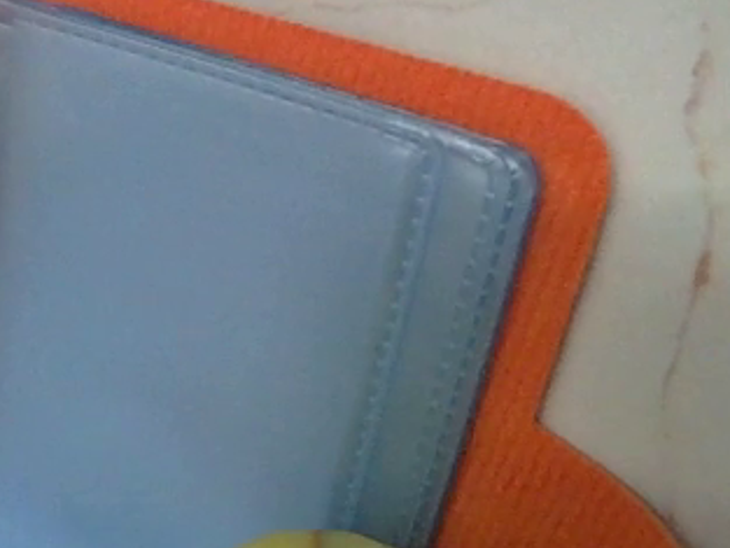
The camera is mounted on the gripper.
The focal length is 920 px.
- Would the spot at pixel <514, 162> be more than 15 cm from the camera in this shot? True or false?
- False.
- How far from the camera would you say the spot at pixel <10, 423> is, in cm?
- 10.8 cm.
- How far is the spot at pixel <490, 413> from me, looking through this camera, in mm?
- The spot at pixel <490, 413> sits about 87 mm away.
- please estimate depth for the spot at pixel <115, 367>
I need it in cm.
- Its depth is about 9.9 cm.
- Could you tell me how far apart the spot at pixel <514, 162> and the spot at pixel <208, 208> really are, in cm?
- Looks like 3.0 cm.
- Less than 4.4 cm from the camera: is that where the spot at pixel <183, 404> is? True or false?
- False.
